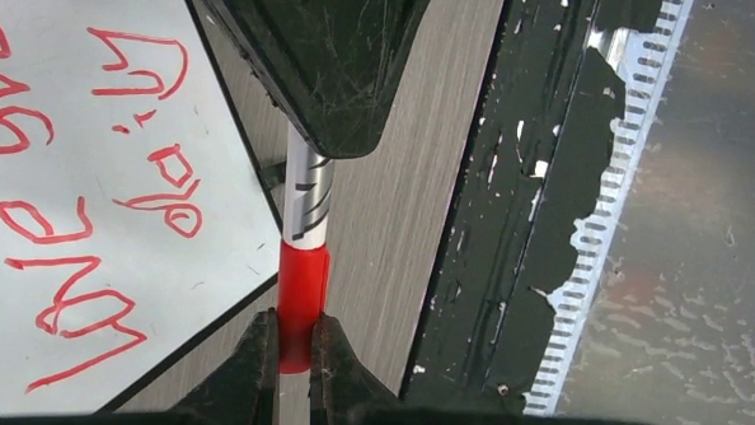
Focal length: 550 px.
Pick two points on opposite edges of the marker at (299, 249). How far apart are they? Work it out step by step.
Physical size: about 1.1 cm
Edges: (281, 249), (327, 251)
Size in the image = sqrt((327 - 281)^2 + (251 - 249)^2) = 46 px
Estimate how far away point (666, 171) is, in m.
0.412
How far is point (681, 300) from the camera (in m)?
0.441
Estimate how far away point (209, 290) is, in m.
0.322
